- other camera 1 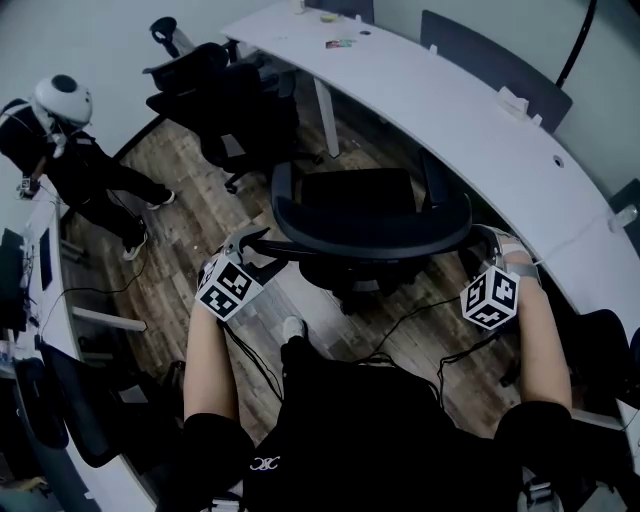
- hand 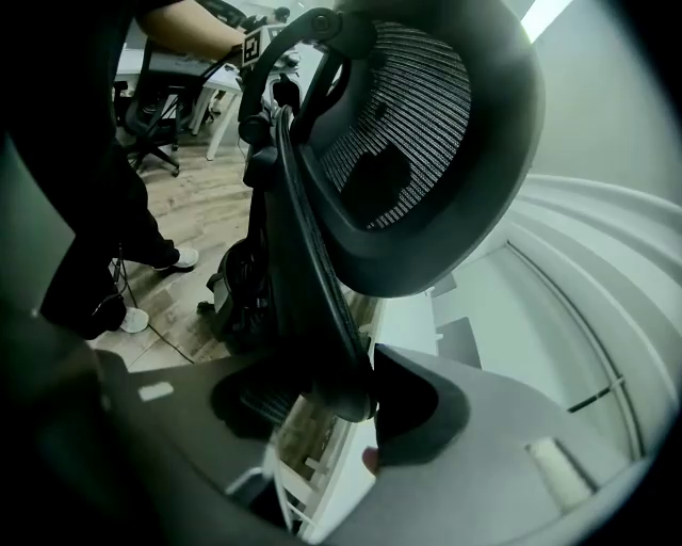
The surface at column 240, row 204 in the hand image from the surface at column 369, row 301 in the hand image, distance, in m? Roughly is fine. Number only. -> 1.8
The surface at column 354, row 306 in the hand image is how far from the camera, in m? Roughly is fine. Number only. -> 1.8
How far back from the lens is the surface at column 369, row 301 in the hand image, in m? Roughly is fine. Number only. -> 2.0
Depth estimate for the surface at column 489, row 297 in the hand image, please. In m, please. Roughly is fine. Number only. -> 1.1
